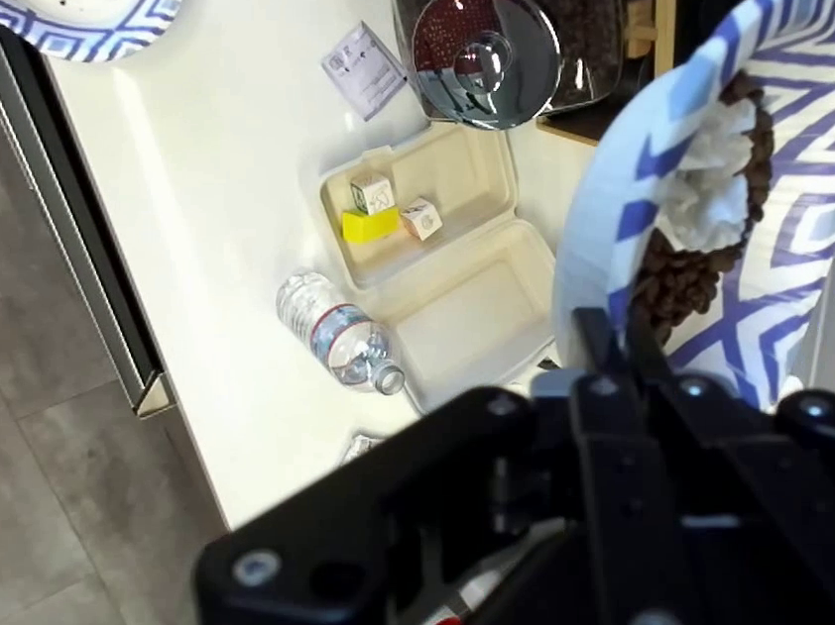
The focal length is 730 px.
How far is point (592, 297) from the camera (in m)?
0.163
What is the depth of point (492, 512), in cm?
12.3
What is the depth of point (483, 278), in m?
0.872
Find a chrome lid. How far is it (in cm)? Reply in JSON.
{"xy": [483, 43], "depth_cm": 60.4}
